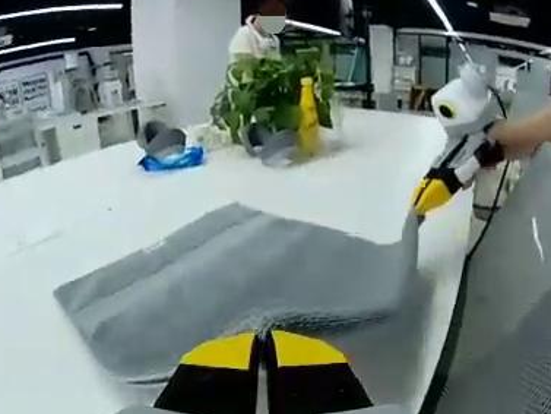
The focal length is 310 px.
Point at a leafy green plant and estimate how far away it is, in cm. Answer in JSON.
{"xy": [260, 92], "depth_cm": 81.1}
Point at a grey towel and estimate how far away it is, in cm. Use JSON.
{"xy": [244, 268], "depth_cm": 37.6}
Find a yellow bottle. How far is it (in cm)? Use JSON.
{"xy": [309, 129], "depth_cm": 81.5}
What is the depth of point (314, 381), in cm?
7.1
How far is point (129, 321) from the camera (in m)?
0.28
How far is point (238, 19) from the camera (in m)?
3.54
